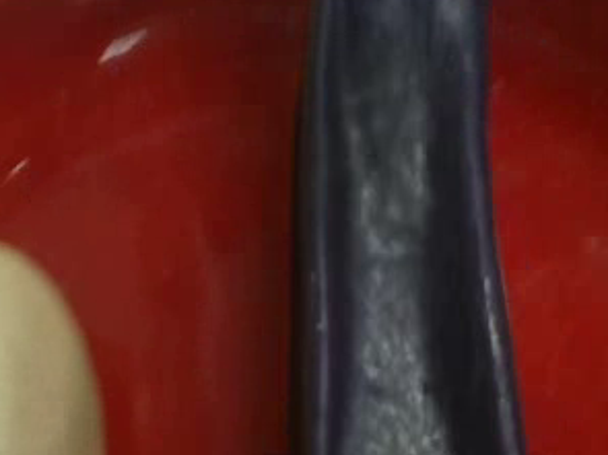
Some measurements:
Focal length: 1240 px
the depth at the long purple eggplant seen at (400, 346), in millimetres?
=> 175 mm
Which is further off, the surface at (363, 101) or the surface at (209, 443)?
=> The surface at (209, 443)
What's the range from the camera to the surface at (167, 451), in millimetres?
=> 251 mm
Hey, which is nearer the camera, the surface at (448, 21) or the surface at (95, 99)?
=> The surface at (448, 21)
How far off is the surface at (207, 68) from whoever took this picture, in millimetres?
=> 269 mm
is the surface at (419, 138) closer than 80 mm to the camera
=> No
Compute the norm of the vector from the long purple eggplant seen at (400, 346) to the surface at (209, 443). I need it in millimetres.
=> 87 mm
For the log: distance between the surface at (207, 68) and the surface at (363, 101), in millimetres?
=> 89 mm
